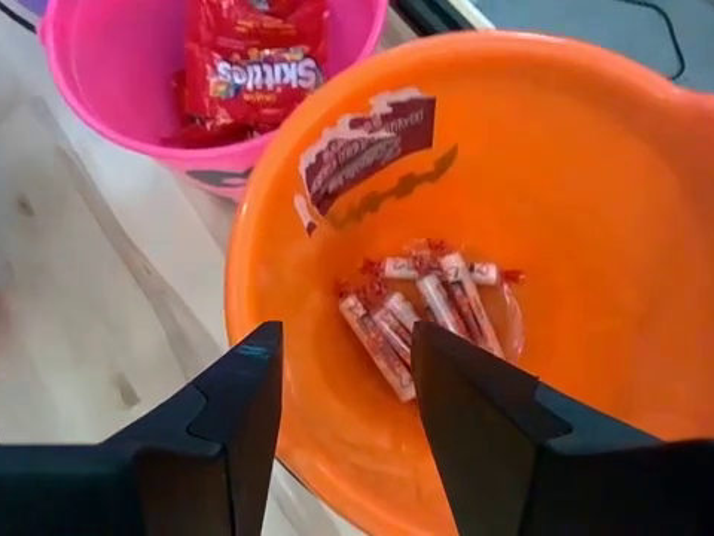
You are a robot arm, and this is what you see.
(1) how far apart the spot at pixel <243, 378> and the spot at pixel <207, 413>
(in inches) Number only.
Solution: 0.4
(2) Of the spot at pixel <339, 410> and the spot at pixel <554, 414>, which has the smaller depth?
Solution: spot at pixel <554, 414>
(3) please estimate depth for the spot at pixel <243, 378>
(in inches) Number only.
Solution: 2.9
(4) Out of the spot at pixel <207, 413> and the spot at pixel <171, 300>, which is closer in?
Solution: spot at pixel <207, 413>
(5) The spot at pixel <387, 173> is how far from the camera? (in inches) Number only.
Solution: 8.6
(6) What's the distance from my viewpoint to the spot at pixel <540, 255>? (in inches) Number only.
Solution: 9.6
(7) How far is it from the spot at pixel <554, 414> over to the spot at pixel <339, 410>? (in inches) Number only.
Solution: 4.9
